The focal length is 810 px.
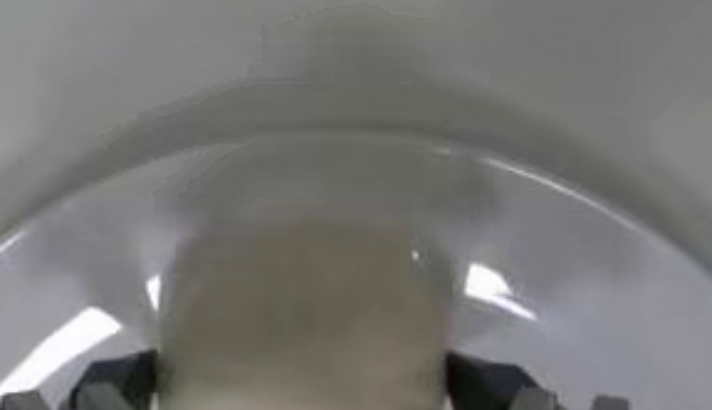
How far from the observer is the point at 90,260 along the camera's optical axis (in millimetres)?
224

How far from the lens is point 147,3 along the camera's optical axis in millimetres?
248

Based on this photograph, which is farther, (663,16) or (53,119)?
(663,16)

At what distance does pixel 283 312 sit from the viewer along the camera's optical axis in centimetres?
23.0

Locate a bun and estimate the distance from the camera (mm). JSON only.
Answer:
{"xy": [292, 327], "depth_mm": 230}

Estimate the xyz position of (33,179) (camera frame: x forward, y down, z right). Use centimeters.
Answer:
(24.2, -0.8, -10.0)

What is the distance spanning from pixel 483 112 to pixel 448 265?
51mm

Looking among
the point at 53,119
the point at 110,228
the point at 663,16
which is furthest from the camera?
the point at 663,16

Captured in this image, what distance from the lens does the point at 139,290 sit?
0.756ft

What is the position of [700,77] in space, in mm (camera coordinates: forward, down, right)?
(267, -40, 108)

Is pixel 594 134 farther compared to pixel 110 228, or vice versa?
pixel 594 134

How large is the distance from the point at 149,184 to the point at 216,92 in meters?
0.043

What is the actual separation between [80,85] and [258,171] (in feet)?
0.221

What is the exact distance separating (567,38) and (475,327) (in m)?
0.096

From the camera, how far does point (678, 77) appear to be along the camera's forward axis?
26.6cm

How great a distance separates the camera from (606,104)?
0.864 ft

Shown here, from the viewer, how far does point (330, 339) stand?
0.758 ft

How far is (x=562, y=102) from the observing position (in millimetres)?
262
